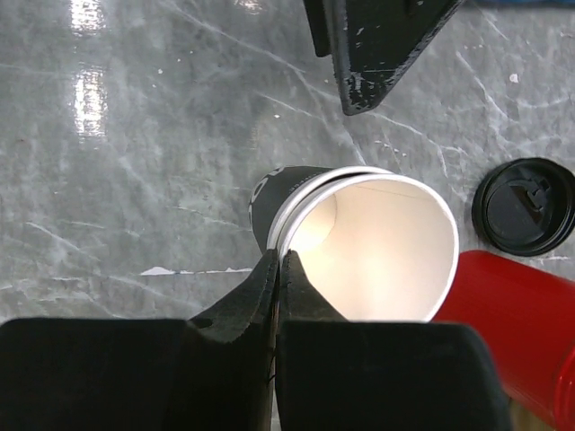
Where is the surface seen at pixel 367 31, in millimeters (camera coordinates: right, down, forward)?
(22, -54, 105)

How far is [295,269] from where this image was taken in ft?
0.39

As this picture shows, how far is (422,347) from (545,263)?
17.21 inches

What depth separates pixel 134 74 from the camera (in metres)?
0.25

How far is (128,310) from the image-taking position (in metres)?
0.27

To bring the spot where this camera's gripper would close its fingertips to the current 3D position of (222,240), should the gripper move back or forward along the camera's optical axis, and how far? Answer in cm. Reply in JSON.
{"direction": "forward", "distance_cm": 13.3}

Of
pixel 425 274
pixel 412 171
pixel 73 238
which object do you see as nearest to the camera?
pixel 425 274

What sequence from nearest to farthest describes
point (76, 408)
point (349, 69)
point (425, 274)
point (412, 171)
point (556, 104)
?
1. point (76, 408)
2. point (349, 69)
3. point (425, 274)
4. point (412, 171)
5. point (556, 104)

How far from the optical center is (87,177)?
0.818ft

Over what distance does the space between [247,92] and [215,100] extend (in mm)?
25

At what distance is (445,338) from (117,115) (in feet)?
0.88

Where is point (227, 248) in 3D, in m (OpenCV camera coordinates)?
(-0.053, 0.028, 0.284)

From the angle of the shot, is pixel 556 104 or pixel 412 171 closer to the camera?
pixel 412 171

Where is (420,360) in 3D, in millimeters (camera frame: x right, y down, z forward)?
(11, 13, 31)

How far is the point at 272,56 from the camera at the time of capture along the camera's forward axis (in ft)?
0.89

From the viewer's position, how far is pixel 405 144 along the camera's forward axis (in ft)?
1.02

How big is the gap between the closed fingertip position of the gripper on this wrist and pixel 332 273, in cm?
6.6

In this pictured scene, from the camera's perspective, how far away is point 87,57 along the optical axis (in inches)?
9.36

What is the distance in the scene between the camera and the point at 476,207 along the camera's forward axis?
0.33 m

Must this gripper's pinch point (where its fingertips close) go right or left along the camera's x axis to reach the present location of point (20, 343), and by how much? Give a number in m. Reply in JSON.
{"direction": "left", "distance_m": 0.020}

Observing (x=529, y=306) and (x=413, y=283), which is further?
(x=529, y=306)

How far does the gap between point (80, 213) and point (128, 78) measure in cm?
10.2

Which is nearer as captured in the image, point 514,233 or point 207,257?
point 207,257

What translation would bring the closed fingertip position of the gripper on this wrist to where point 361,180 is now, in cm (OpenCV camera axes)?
(3.4, -3.2, 0.2)

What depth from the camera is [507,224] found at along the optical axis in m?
0.34

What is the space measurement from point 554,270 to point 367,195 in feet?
1.07

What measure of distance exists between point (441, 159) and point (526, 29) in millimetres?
147
